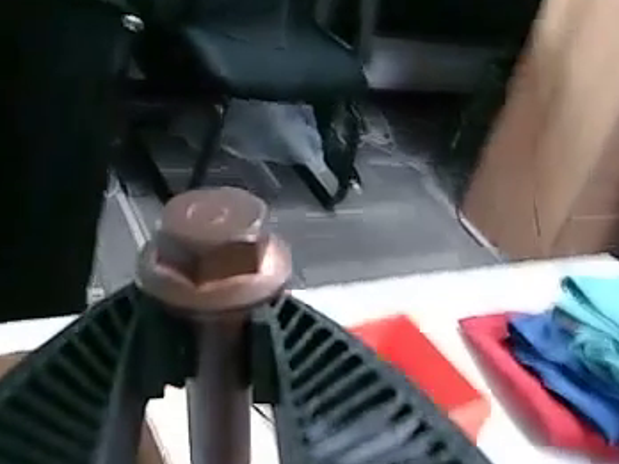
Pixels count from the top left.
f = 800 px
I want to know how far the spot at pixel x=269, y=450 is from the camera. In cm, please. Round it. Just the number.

52

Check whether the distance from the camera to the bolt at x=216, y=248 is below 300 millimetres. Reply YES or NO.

YES.

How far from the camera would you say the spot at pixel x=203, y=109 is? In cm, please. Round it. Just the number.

217

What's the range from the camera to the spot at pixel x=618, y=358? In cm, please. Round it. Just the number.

59

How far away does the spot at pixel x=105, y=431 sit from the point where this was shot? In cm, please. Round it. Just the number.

10

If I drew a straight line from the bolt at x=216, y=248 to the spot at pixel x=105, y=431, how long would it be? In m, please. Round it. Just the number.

0.03

